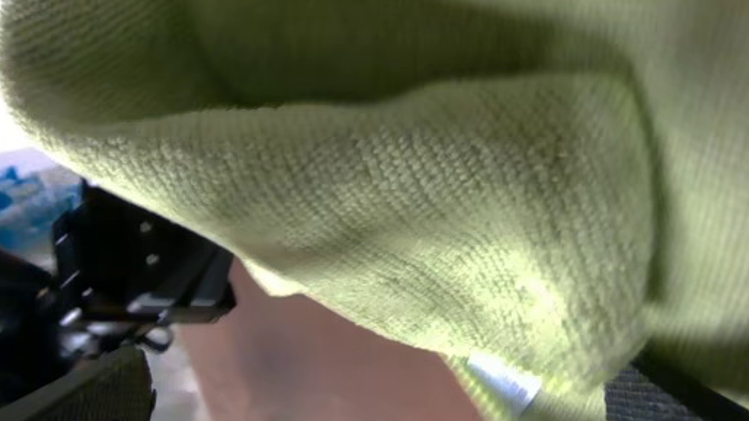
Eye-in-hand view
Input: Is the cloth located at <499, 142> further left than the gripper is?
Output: Nope
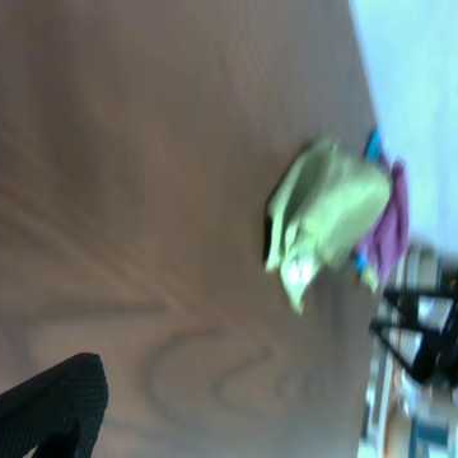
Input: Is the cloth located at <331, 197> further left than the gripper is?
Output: Nope
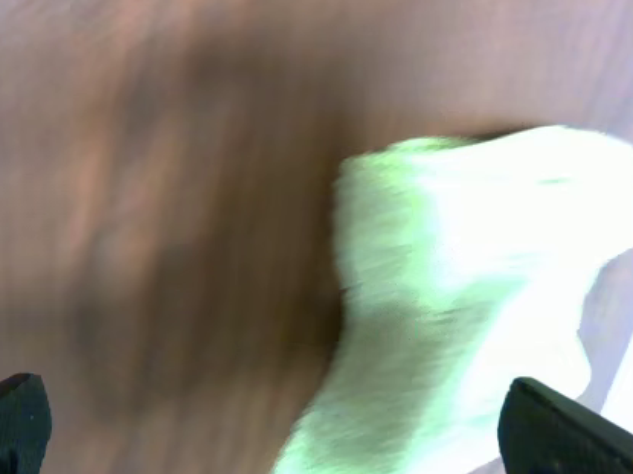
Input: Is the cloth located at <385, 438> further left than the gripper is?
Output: Nope
